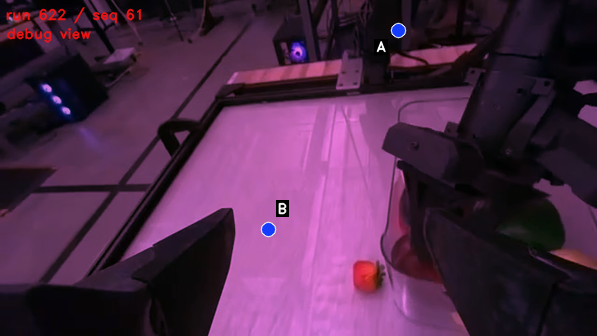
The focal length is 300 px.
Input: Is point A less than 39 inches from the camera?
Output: Yes.
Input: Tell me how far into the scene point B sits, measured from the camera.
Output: 16.7 inches.
